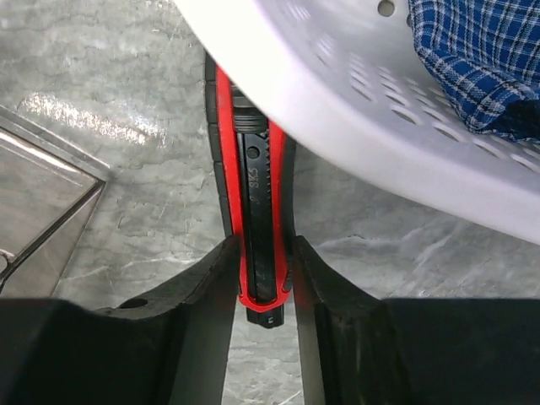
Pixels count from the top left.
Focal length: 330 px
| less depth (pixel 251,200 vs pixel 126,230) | pixel 251,200 |
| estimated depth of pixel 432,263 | 7.0 in |
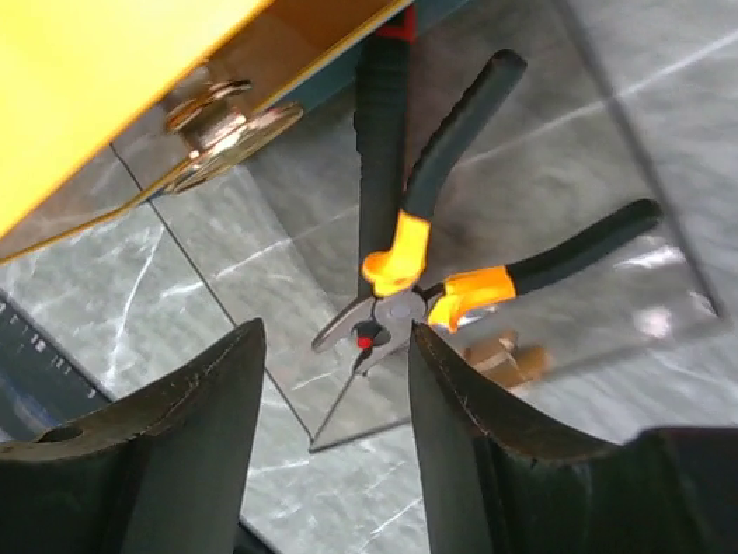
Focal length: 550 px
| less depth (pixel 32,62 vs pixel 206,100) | pixel 32,62 |
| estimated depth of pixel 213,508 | 3.9 in |
